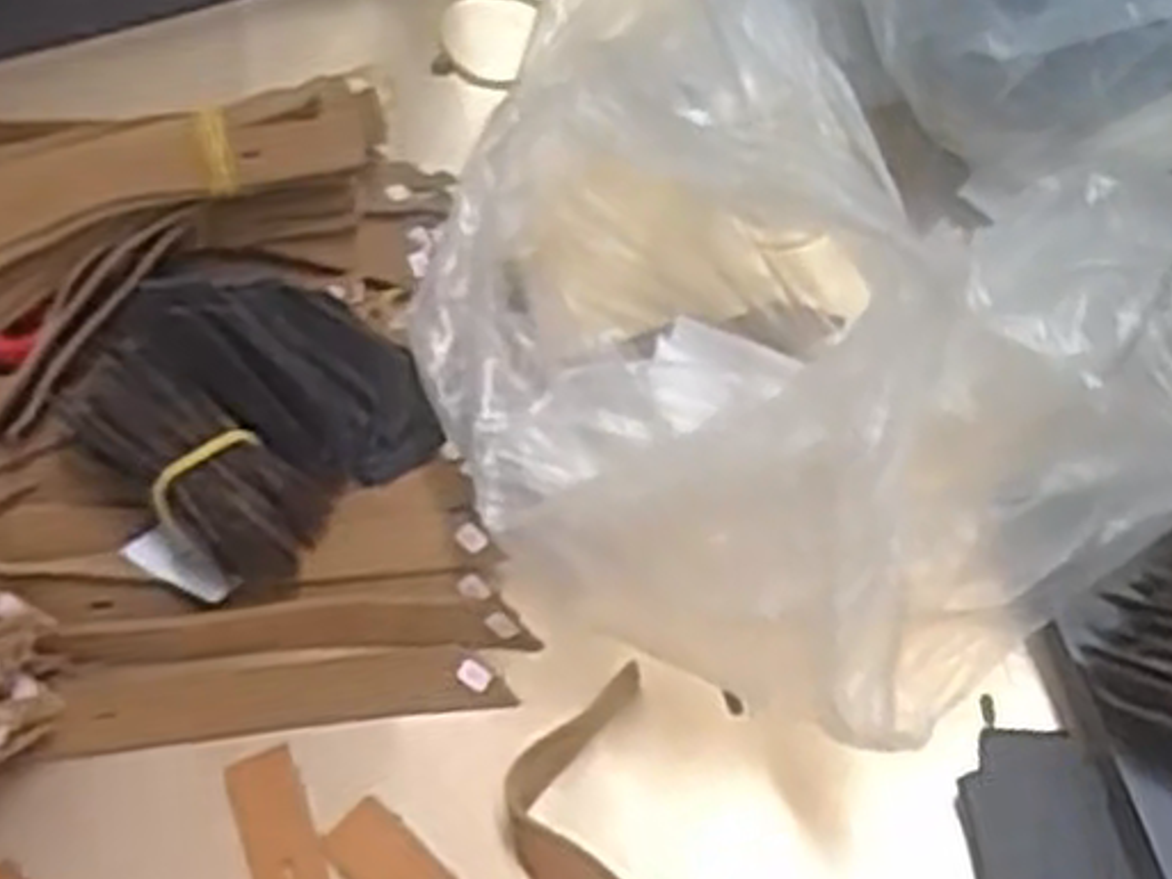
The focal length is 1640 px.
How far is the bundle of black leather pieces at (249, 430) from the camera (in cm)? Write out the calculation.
Opposite edges: (121, 306), (324, 529)
True size: about 7.9 cm
Size in the image = sqrt((324 - 121)^2 + (529 - 306)^2) = 302 px
Distance = focal length * true size / size in the image = 1640 * 7.9 / 302 = 42.9 cm
